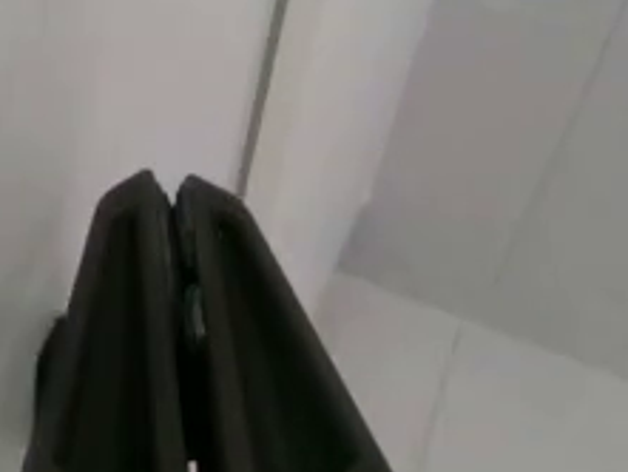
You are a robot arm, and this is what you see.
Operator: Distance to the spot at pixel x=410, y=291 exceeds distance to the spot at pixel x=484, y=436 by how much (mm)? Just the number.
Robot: 218
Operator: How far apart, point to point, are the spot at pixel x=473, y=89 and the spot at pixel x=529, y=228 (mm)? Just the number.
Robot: 194
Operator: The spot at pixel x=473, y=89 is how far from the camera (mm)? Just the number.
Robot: 1123
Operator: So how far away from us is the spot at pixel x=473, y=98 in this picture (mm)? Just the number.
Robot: 1130
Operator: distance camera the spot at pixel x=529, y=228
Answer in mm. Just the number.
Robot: 1204
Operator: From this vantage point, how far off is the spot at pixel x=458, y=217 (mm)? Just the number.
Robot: 1221
